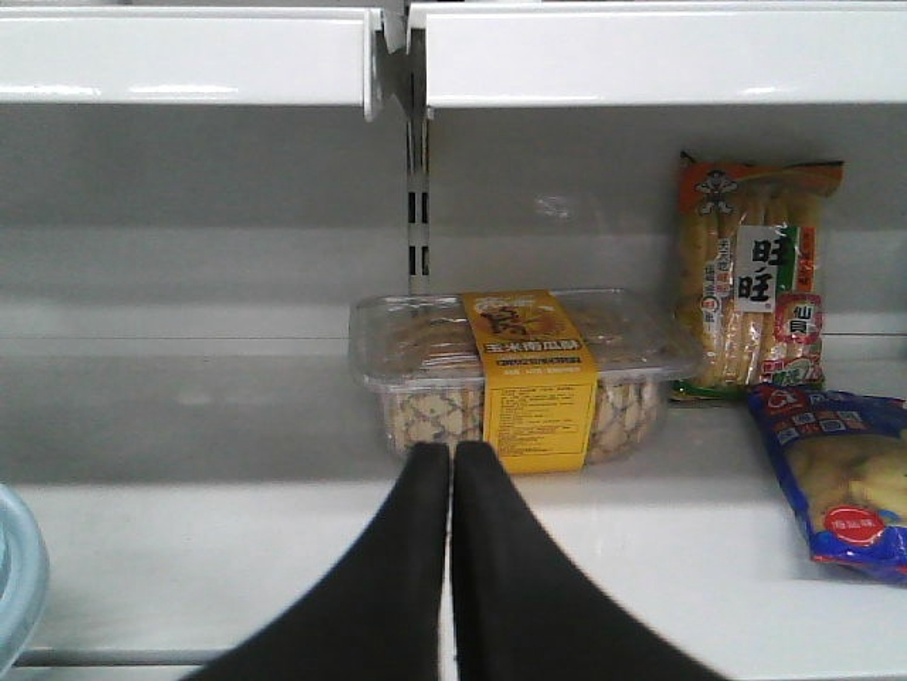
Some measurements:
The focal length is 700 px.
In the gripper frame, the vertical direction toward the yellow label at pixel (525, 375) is down.
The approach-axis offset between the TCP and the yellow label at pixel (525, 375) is 29.7 centimetres.
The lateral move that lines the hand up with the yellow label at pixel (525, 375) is 4.8 centimetres right.
